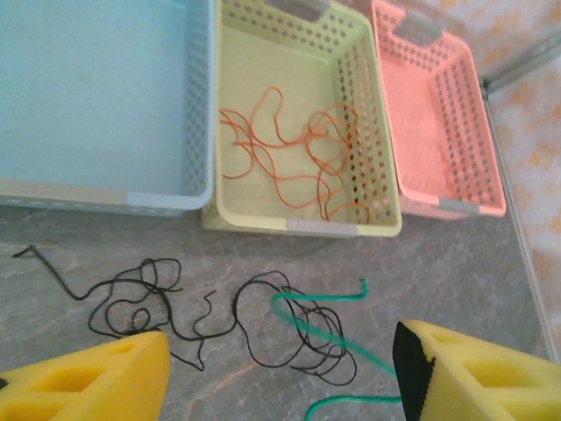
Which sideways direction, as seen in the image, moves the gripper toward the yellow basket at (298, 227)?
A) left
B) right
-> B
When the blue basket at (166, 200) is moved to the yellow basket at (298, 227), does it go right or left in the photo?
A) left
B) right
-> B
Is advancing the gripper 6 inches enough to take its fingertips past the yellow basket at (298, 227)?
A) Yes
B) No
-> B
